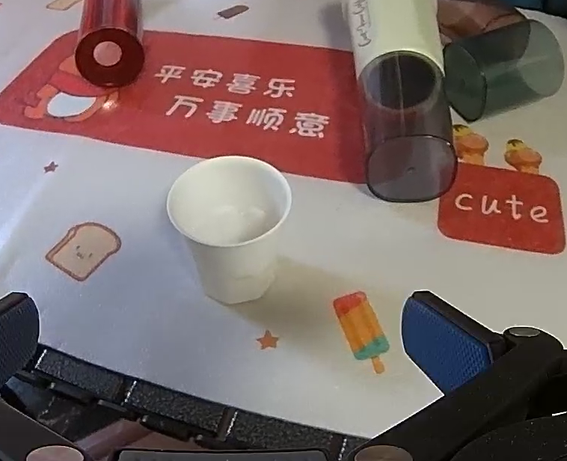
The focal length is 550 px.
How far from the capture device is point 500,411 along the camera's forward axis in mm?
73

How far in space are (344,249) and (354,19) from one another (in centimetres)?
21.0

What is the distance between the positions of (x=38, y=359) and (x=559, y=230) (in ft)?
1.135

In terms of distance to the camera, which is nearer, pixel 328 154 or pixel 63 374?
pixel 63 374

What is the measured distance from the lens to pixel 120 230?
1.195 ft

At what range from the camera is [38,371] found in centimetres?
29.5

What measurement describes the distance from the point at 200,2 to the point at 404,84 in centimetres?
32.2

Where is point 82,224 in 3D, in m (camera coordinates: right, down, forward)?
(-0.138, -0.003, 0.368)

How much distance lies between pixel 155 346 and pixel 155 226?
9.2 centimetres

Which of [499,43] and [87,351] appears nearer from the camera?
[87,351]

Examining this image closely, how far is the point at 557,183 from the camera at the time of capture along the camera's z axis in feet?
1.264

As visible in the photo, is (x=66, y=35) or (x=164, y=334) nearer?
(x=164, y=334)

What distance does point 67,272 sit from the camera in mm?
340

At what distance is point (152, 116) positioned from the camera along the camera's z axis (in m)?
0.449

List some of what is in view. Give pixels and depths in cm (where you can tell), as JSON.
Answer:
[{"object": "smoky clear cup", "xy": [408, 140]}, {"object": "small white paper cup", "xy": [230, 227], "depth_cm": 32.2}, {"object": "red bear panel", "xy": [210, 106], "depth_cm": 45.6}, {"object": "brown cup", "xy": [472, 9], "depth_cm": 45.8}, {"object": "white tumbler", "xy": [390, 20], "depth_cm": 41.1}, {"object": "dark green cup", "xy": [506, 70], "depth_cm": 40.3}]

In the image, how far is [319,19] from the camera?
0.555 meters

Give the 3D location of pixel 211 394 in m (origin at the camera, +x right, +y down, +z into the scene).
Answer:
(-0.037, 0.088, 0.289)

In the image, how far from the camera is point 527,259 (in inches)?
13.42
